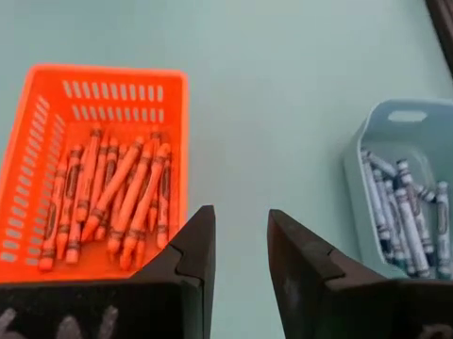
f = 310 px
Q: Is nudging the orange crayon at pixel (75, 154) to the left in the camera frame the way to close the gap between it and the gripper?
(A) no
(B) yes
A: (A)
Q: Suppose two grippers wait at opposite side edges of the image. Which one, left or right, has the shorter reach to the orange crayon?
(A) right
(B) left
A: (B)
